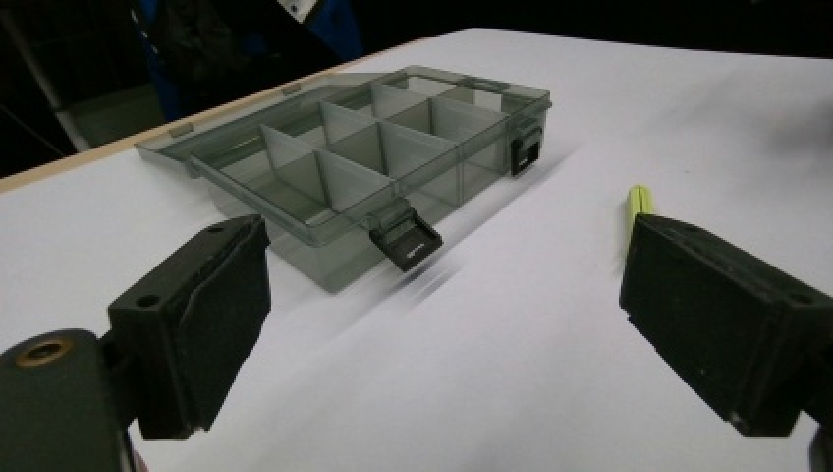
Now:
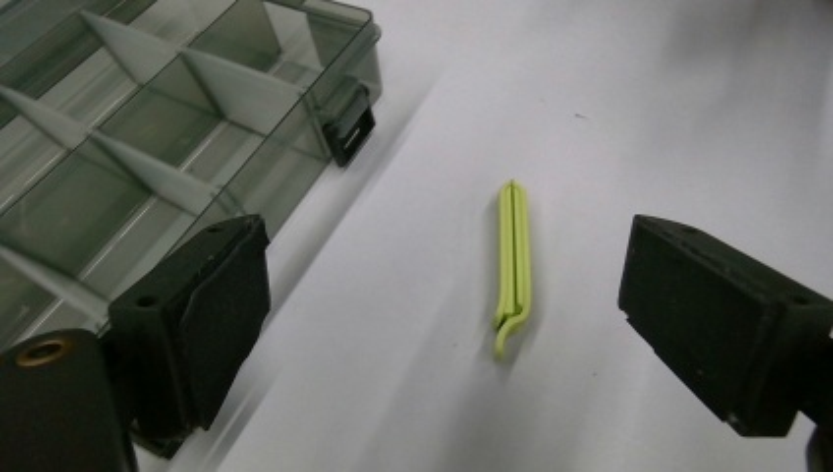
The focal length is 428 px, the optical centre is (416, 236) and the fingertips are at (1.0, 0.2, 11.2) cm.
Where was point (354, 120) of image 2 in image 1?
[531, 144]
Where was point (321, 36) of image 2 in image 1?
[507, 109]
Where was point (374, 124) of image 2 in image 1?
[537, 159]
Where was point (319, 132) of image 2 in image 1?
[507, 145]
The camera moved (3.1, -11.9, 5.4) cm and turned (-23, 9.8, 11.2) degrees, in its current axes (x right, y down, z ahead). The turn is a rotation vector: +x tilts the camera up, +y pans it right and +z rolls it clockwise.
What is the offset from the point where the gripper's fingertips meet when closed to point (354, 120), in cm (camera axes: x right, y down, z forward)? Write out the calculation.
In image 1: (531, 144)
Lens distortion: small
Corrected for the turn = (531, 144) rotated by (23, -9.8, -11.2) degrees = (428, -76)
Disparity in y = -76 - 120 = -196 px
Pixels from centre = -76 - 236 = -312 px
Depth = (focal length * move down - pixels from centre * move ahead) / disparity = (428 * (-11.9) - (-312) * 5.4) / (-196) = (-5093.2 - (-1684.8)) / (-196) = -3408.4 / (-196) = 17.4 cm
Right of the camera = (x - centre x) * depth / focal length = (354 - 416) * 17.4 / 428 = -2.5 cm
Down from the camera = (y - centre y) * depth / focal length = (120 - 236) * 17.4 / 428 = -4.7 cm
From the fingertips = (right, down, depth) - fingertips = (-2.5, -4.7, 17.4) - (1.0, 0.2, 11.2) = (-3.5, -4.9, 6.2) cm
Between the fingers? no
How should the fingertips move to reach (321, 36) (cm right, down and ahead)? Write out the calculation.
In image 1: (507, 109)
Lens distortion: small
Corrected for the turn = (507, 109) rotated by (23, -9.8, -11.2) degrees = (393, -124)
Disparity in y = -124 - 36 = -160 px
Pixels from centre = -124 - 236 = -360 px
Depth = (focal length * move down - pixels from centre * move ahead) / disparity = (428 * (-11.9) - (-360) * 5.4) / (-160) = (-5093.2 - (-1944)) / (-160) = -3149.2 / (-160) = 19.7 cm
Right of the camera = (x - centre x) * depth / focal length = (321 - 416) * 19.7 / 428 = -4.4 cm
Down from the camera = (y - centre y) * depth / focal length = (36 - 236) * 19.7 / 428 = -9.2 cm
From the fingertips = (right, down, depth) - fingertips = (-4.4, -9.2, 19.7) - (1.0, 0.2, 11.2) = (-5.4, -9.4, 8.5) cm
Between the fingers? no
